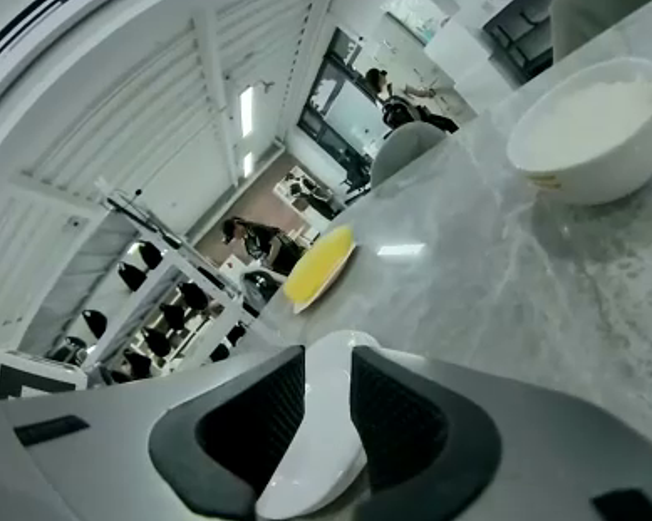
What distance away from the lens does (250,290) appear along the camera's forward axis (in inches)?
53.36

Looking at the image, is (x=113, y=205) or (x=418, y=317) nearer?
(x=418, y=317)

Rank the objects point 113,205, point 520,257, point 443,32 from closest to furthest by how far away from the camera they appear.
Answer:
point 520,257
point 113,205
point 443,32

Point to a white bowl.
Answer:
(589,131)

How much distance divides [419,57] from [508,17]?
3.208ft

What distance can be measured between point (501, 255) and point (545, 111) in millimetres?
102

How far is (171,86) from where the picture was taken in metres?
1.884

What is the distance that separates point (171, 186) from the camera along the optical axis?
3494mm

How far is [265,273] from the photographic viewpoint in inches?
53.57

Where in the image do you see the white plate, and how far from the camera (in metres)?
[334,366], 0.218 metres

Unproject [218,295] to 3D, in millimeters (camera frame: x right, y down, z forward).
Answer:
(-504, 174, 1154)

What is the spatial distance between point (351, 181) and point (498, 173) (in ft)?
14.622

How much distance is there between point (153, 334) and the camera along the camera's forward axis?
5.199 ft

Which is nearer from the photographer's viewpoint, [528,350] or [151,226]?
[528,350]

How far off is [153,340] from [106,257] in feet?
2.153

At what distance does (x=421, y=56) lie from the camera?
2.013m

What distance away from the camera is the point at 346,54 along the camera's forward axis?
10.483 feet

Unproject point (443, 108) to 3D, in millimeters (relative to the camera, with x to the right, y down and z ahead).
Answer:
(1347, -1697, 2385)

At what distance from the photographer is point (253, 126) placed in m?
4.015
